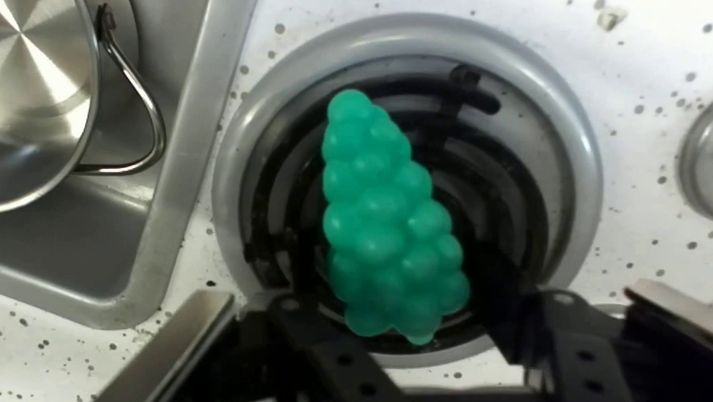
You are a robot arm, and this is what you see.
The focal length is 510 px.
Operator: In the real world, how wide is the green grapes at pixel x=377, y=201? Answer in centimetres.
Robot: 3.5 centimetres.
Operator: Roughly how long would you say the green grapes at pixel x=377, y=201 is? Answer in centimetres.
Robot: 7.5 centimetres.
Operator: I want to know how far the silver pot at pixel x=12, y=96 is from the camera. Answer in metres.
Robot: 0.215 metres.
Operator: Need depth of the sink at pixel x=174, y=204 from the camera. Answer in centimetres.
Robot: 19.5 centimetres.
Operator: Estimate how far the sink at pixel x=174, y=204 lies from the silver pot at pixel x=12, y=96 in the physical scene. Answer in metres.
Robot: 0.088 metres.
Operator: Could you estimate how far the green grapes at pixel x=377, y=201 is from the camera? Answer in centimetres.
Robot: 14.2 centimetres.
